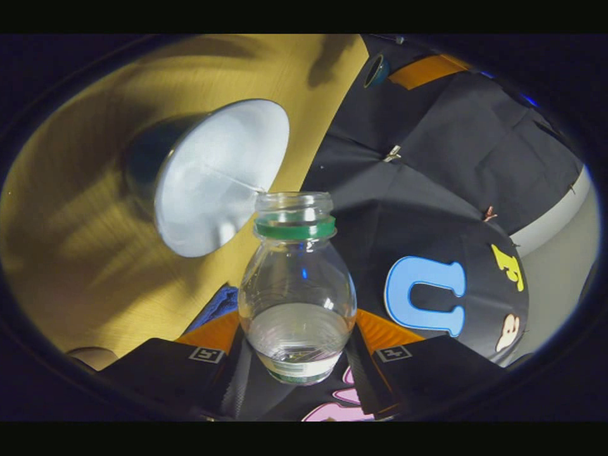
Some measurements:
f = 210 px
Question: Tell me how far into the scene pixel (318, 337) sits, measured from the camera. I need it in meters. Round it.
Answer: 0.08 m

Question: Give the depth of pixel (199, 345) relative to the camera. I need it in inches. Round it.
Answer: 3 in

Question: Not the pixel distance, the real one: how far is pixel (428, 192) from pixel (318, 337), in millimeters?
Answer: 623 mm

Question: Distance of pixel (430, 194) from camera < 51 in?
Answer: yes

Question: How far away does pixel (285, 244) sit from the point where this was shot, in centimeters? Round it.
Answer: 8 cm

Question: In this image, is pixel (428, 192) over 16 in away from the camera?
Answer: yes

